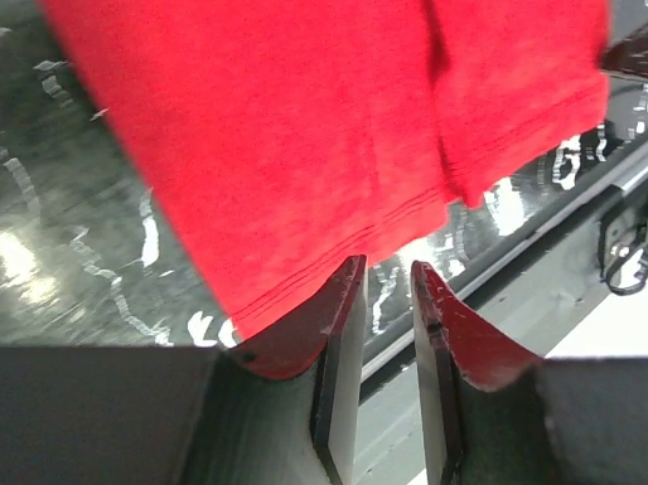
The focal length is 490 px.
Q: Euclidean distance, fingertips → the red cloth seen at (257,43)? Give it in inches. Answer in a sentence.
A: The fingertips are 3.5in from the red cloth seen at (257,43).
